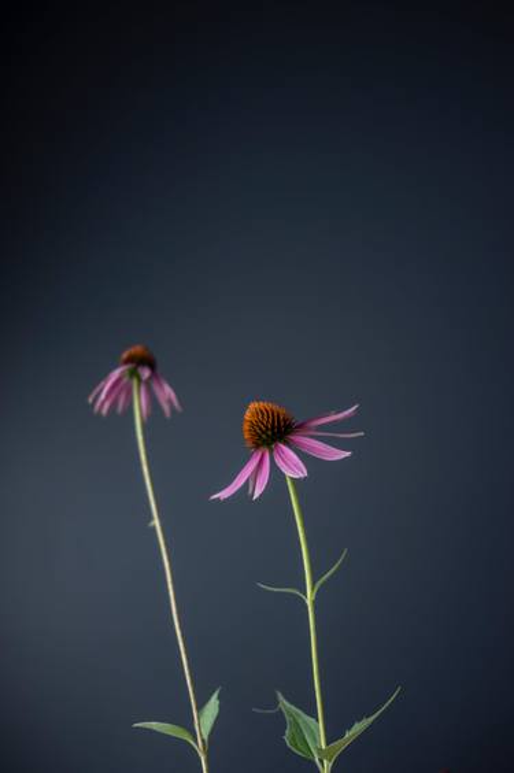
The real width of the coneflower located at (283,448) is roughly 8.2 cm.
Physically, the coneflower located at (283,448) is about 21.1 cm in length.
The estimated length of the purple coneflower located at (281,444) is 9.9 cm.
